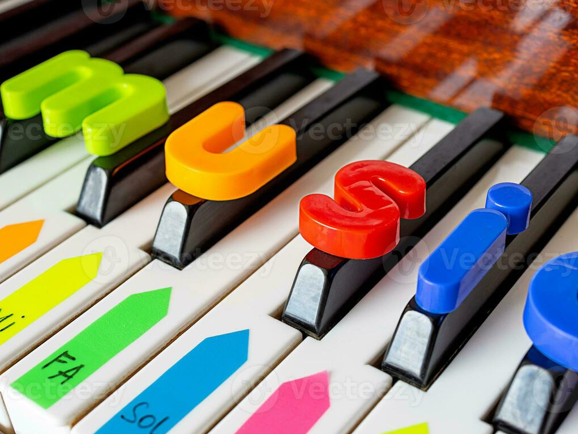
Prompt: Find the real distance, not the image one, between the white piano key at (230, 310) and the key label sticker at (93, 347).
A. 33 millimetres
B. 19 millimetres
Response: A

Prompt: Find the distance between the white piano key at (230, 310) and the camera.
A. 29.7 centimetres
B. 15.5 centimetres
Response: A

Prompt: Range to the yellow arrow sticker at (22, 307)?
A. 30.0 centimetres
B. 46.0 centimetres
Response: A

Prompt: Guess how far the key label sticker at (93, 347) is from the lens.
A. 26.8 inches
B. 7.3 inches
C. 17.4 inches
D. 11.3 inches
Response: D

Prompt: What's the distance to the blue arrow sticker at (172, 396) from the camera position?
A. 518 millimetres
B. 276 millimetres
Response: B

